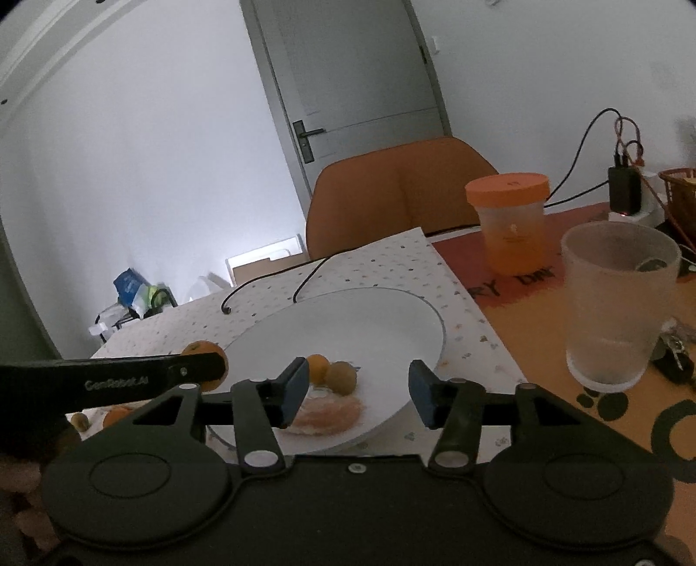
[request] The point at (266, 157) is it farther from camera than the point at (143, 507)? Answer yes or no.
[reply] yes
[request] The point at (334, 53) is it farther from camera than the point at (568, 364)? Answer yes or no.
[reply] yes
[request] The point at (328, 372) is it farther from camera than the point at (523, 188)? Answer yes or no.
[reply] no
[request] I want to know how far the point at (156, 47) is from the camera.
[reply] 122.7 cm
[request] What is the Euclidean distance between the point at (523, 188) and the point at (156, 47)?
[reply] 210.1 cm
